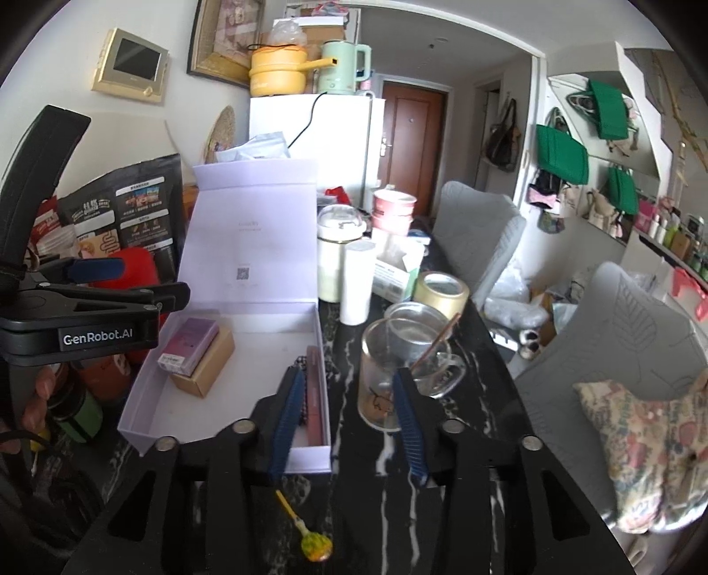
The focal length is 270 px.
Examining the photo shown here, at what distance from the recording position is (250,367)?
0.345 m

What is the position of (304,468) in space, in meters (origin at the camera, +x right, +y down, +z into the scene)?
(-0.043, 0.165, 0.233)

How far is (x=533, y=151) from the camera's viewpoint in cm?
129.6

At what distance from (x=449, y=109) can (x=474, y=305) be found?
3588mm

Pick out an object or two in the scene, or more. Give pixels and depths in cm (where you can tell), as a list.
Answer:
- slim pink stick (314, 389): 29.3 cm
- yellow lollipop (315, 544)
- dark marbled table (472, 398): 33.0 cm
- glass mug (390, 376)

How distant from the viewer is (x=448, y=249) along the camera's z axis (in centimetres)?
77.8

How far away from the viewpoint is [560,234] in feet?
5.231

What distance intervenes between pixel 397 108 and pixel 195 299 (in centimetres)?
382.5

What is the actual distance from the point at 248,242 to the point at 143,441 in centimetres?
31.9

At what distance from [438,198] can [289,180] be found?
11.527 feet

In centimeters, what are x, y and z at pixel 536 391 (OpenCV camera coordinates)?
(37.5, 17.8, 42.6)

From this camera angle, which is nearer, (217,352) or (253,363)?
(217,352)

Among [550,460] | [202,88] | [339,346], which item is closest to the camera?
[550,460]

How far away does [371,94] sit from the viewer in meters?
0.854

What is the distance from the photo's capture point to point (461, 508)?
45mm

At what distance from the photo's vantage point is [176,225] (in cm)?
36.4

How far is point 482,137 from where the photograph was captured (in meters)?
2.354
